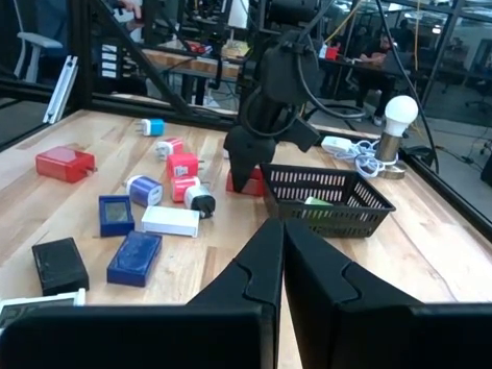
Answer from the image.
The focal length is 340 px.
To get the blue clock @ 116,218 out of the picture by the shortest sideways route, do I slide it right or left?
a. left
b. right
a. left
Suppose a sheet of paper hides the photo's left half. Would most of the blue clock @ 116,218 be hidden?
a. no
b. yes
b. yes
